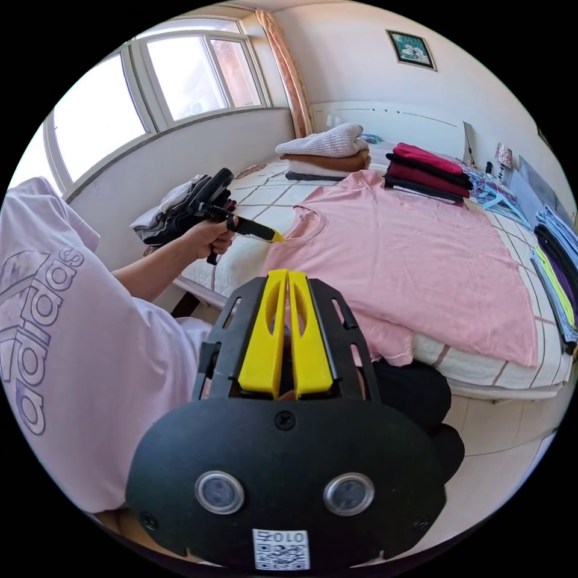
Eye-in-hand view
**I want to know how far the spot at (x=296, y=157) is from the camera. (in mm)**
Maybe 618 mm.

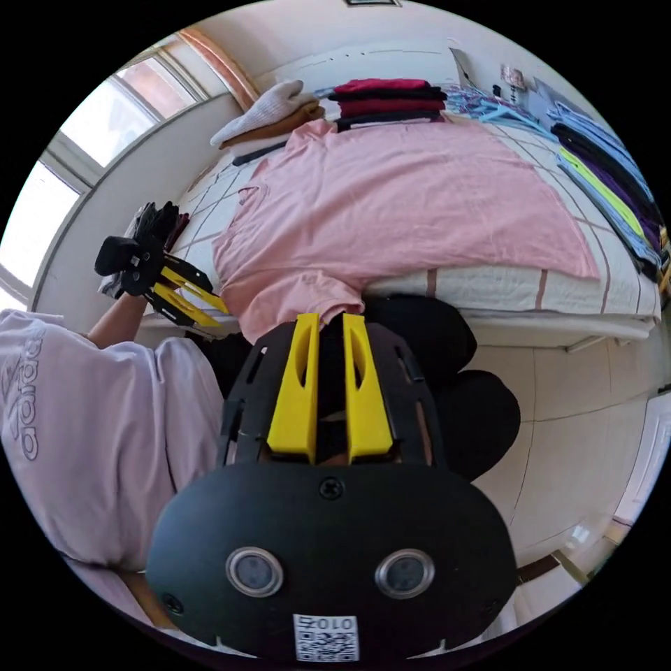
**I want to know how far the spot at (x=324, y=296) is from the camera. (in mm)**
Maybe 280 mm.

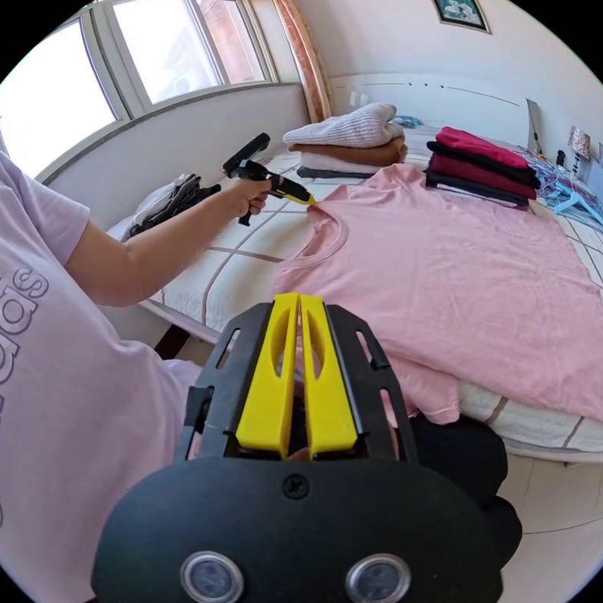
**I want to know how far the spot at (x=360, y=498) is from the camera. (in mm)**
Maybe 37 mm.

